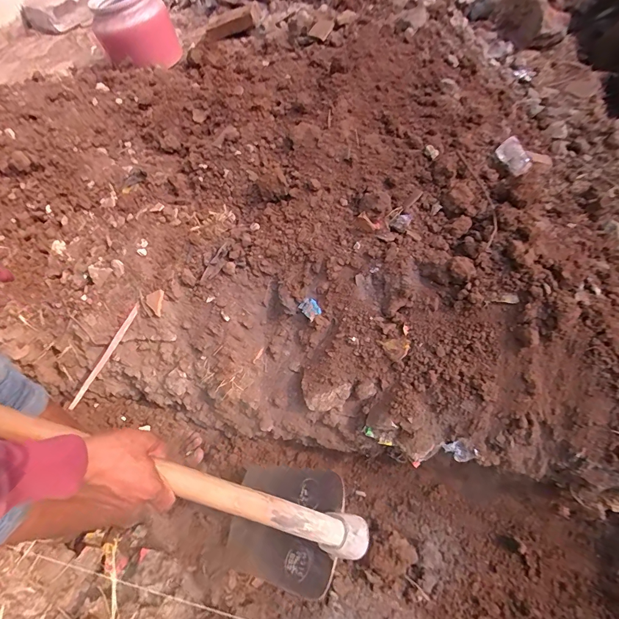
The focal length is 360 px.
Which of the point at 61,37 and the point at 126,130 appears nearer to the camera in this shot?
the point at 126,130

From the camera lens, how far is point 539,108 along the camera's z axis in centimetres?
103.6

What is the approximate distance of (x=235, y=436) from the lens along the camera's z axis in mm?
798

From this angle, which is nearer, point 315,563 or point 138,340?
point 315,563

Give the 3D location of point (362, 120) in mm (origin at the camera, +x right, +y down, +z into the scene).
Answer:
(108, -385, 735)

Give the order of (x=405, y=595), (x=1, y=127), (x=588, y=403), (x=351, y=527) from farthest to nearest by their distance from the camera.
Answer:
(x=1, y=127) → (x=405, y=595) → (x=588, y=403) → (x=351, y=527)

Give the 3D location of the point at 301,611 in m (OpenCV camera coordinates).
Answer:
(-0.014, 0.518, 0.620)

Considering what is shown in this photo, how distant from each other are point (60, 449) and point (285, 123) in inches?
27.02

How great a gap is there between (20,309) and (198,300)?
44.2 cm

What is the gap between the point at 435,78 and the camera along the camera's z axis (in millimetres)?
852

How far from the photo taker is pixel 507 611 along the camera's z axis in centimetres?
67.9

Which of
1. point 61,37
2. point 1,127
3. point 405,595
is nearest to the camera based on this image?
point 405,595

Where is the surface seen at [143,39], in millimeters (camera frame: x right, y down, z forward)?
(-550, -895, 1199)

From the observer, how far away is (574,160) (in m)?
0.93

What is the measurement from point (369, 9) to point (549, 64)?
0.58 meters

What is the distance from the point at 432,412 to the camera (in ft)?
2.13

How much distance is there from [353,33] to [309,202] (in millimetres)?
751

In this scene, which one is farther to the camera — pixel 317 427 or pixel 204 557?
pixel 317 427

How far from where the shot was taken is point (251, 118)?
2.473 ft

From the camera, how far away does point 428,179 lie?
692 millimetres

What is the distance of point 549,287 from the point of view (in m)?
0.57

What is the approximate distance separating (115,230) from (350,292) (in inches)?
20.26

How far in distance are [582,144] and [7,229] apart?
1.44 metres
